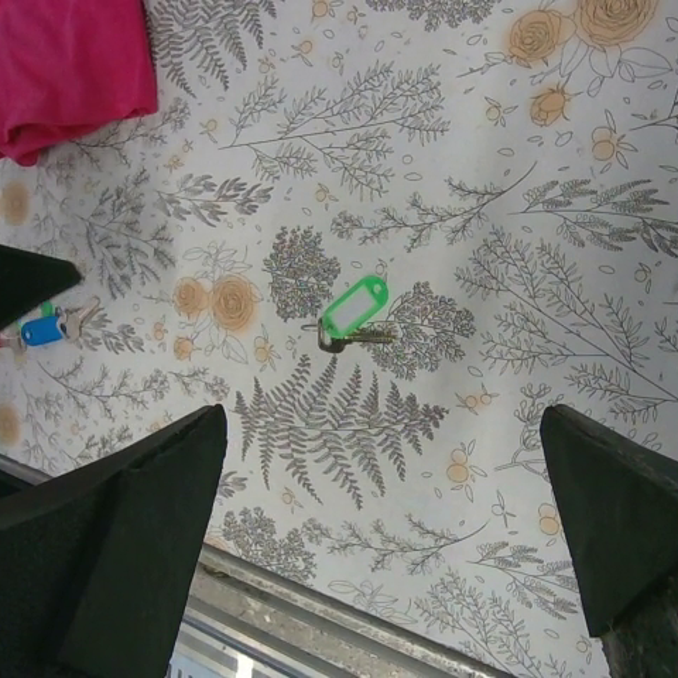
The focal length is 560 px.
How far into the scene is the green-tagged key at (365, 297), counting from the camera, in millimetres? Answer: 346 mm
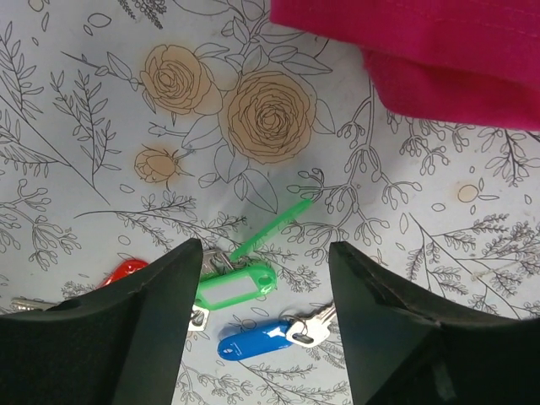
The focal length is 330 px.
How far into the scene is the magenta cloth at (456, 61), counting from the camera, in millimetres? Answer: 95 mm
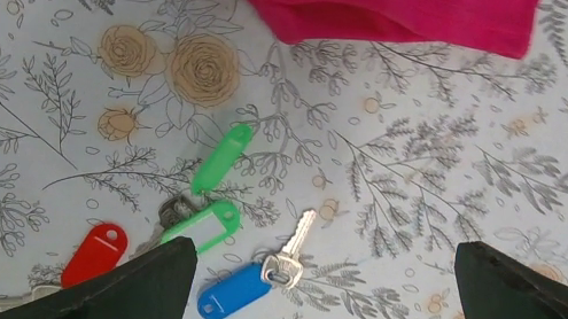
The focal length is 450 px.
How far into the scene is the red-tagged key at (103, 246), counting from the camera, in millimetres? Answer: 255 mm
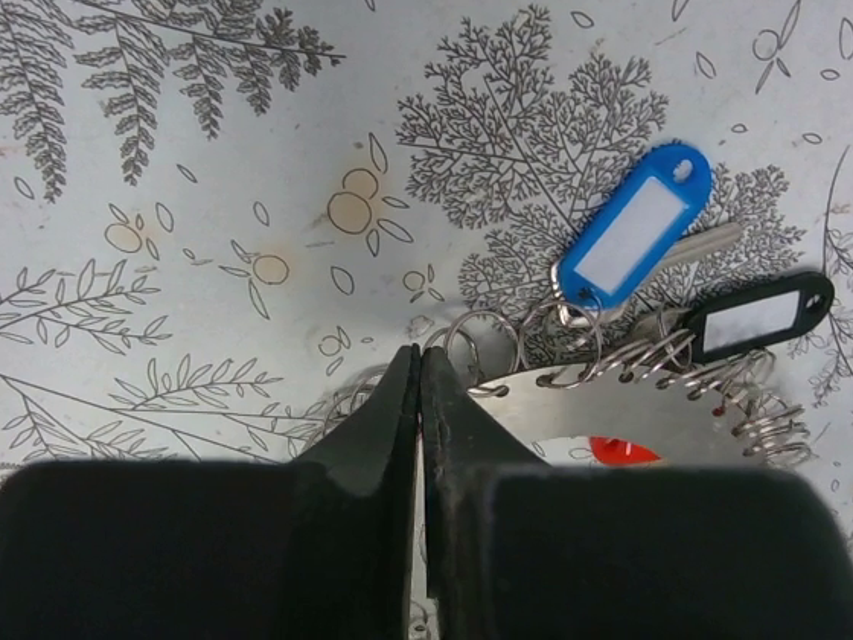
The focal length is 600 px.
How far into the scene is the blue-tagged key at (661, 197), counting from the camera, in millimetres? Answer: 148 mm
